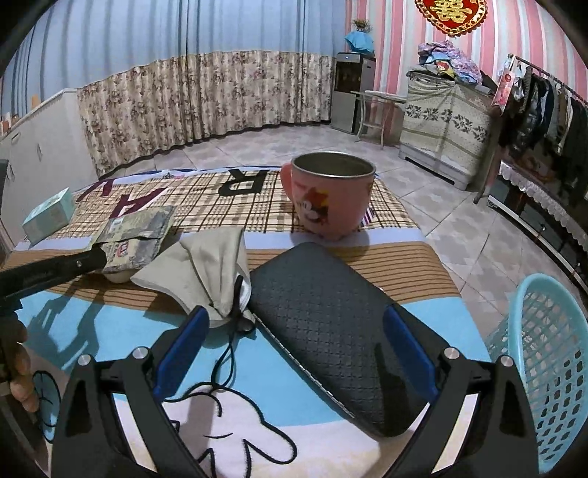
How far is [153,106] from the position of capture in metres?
1.510

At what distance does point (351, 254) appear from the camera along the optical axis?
0.209 m

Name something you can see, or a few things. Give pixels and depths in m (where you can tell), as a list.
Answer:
- black quilted case (330,316): 0.141 m
- crumpled beige cloth pouch (205,264): 0.151 m
- pink mug (330,194): 0.180 m
- light-blue mesh basket (547,368)
- black cord (224,368)

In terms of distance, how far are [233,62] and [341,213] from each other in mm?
2396

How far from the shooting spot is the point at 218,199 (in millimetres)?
281

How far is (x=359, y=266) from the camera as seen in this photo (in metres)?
0.198

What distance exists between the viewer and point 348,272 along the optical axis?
0.170 metres

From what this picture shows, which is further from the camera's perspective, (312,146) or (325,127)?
(325,127)

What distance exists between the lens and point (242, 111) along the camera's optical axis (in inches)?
83.14

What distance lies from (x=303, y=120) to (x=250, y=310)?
2.835 metres

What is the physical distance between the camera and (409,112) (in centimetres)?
158.3

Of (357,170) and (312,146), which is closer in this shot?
(357,170)

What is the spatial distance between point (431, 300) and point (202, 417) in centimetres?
19.4

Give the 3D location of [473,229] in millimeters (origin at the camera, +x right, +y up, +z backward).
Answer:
(1101, 72, -1080)

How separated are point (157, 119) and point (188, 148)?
0.462 m

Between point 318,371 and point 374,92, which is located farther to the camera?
point 374,92

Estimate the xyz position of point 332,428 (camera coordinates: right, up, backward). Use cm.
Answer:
(2.2, -10.9, -9.7)

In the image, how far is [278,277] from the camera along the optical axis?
0.165 metres
